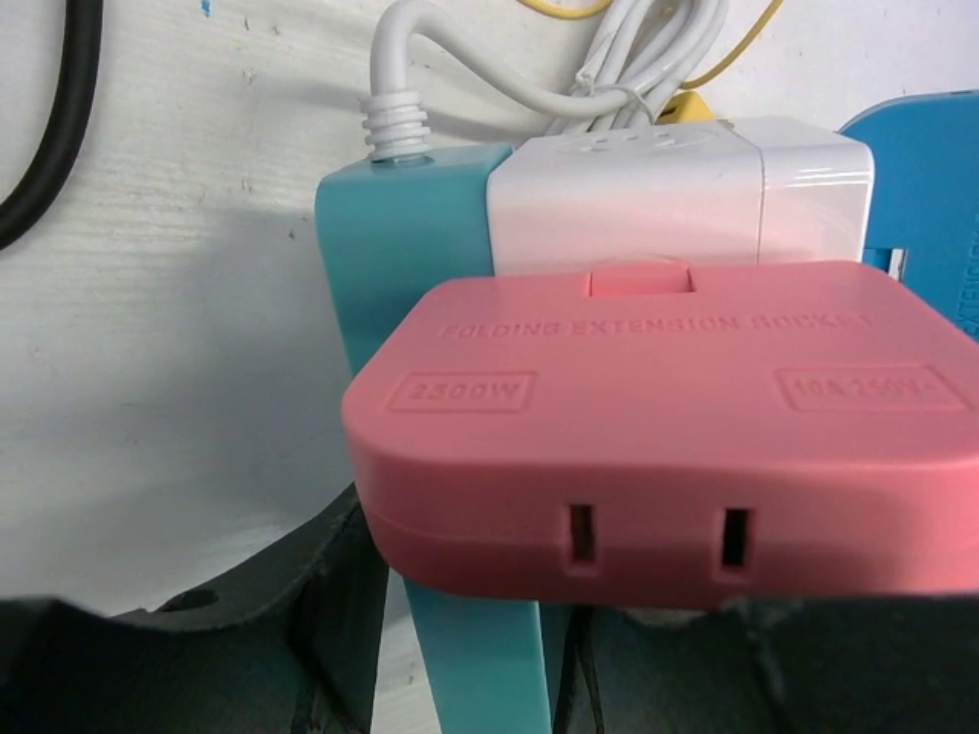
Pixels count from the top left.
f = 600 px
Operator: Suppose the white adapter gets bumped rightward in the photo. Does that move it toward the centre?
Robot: No
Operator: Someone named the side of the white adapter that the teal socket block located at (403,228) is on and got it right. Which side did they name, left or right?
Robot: Left
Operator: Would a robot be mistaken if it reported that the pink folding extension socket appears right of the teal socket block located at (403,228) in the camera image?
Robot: No
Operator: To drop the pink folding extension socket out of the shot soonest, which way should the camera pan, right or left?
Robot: Left
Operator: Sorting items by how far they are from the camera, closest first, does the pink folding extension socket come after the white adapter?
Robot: No
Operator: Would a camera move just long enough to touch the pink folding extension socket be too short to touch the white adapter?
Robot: Yes
